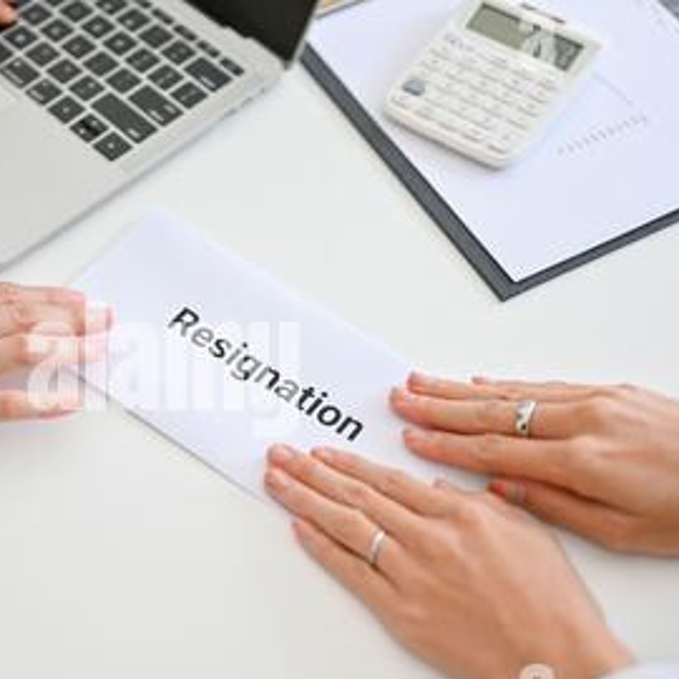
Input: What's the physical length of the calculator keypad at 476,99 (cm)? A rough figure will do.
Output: 8 centimetres
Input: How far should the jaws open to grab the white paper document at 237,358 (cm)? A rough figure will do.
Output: 9 centimetres
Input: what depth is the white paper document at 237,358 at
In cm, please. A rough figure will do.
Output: 96 centimetres
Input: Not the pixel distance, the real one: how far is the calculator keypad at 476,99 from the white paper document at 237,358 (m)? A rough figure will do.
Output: 0.20 metres
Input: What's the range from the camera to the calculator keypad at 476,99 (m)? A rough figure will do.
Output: 1.02 metres
